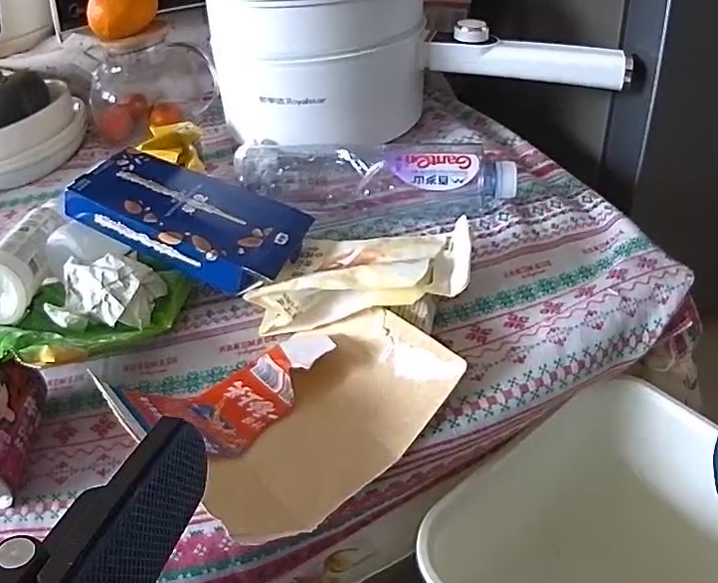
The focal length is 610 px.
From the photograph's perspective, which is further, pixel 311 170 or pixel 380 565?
pixel 311 170

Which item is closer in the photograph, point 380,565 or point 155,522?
point 155,522

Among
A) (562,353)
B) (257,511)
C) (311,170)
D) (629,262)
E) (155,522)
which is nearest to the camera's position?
(155,522)

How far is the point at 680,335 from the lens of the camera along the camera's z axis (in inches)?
16.42

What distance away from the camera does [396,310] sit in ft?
1.318

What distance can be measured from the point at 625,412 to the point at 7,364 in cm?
43.1

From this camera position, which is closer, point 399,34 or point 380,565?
point 380,565

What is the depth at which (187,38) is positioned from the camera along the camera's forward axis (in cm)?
62.2

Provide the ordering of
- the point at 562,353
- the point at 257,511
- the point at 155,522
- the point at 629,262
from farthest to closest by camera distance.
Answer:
the point at 629,262 > the point at 562,353 > the point at 257,511 > the point at 155,522

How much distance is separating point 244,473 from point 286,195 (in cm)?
25.2

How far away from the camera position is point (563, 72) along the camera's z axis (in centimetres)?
53.6

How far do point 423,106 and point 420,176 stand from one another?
0.229 metres

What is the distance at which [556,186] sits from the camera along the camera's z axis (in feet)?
1.786

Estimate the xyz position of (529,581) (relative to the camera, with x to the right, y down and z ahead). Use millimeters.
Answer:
(139, 257, 479)

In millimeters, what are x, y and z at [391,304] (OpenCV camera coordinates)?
(21, 9, 394)

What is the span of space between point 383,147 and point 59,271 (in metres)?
0.276

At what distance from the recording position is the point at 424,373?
374 mm

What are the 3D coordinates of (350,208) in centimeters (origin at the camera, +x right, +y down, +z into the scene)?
(-0.8, -7.2, 53.1)

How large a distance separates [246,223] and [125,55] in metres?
0.304

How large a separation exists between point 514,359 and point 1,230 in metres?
0.506

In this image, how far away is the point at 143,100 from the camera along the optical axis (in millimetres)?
642

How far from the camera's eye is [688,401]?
0.450m

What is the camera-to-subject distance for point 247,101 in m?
0.560
